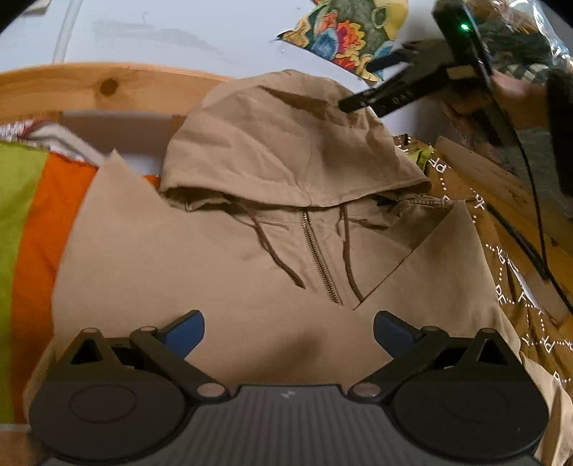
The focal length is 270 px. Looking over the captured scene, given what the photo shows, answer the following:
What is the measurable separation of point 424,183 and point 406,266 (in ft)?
0.441

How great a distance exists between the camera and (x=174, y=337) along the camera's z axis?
10.1 cm

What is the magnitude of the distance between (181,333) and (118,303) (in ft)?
0.207

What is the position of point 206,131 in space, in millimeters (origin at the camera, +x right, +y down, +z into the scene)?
(-77, -109, 222)

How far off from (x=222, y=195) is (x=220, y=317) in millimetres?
113

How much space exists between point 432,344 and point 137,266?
18.1cm

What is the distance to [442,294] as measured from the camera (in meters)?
0.277

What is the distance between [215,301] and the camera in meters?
0.186

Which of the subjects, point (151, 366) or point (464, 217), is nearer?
point (151, 366)

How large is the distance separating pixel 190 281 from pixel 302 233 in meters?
0.129

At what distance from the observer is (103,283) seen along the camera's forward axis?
13.7cm

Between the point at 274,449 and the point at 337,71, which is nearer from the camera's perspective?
the point at 274,449

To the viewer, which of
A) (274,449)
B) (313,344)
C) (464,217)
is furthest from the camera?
(464,217)

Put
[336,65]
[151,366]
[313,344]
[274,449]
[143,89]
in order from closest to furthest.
[274,449], [151,366], [313,344], [143,89], [336,65]

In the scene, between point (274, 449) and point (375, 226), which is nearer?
point (274, 449)

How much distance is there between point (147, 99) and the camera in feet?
0.739

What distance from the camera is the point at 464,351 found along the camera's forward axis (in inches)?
2.97

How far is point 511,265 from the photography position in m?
0.376

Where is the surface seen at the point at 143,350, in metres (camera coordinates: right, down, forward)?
(-0.048, 0.034, 0.074)

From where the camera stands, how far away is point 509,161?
1.222 ft

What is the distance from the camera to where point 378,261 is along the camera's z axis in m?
0.285

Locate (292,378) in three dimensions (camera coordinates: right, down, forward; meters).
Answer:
(0.002, 0.091, 0.171)

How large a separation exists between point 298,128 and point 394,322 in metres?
0.234
